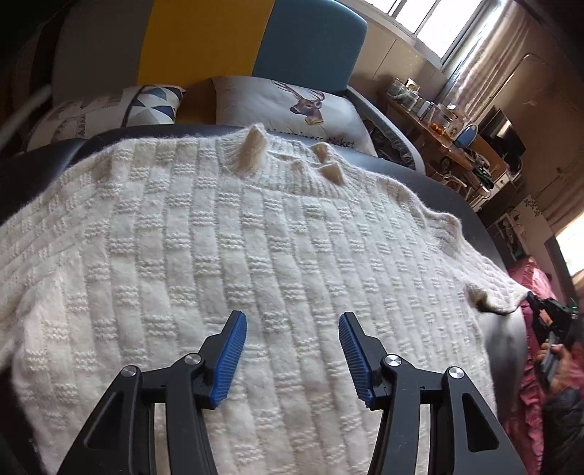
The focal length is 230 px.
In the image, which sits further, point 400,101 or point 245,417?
point 400,101

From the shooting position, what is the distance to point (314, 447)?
3.70 inches

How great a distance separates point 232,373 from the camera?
83 millimetres

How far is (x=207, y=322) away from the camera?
11.5 centimetres

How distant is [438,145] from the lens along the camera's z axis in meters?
0.740

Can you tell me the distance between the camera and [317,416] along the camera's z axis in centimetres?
10.6

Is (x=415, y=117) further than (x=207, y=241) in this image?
Yes

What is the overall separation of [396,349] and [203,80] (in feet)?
2.638

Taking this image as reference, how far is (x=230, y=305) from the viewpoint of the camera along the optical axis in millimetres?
127

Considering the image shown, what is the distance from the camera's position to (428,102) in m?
0.797

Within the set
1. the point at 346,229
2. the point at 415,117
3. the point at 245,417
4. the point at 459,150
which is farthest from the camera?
the point at 459,150

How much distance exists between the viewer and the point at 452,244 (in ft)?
0.943

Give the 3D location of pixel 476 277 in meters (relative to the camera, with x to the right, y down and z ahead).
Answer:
(0.307, 0.035, 0.281)

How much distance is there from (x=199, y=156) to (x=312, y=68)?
70.8cm

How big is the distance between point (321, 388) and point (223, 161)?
195mm

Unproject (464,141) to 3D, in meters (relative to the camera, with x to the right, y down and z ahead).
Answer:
(1.362, -0.904, 1.206)

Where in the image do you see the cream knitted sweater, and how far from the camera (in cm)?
(226,263), 14.0 cm

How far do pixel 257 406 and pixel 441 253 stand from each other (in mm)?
290
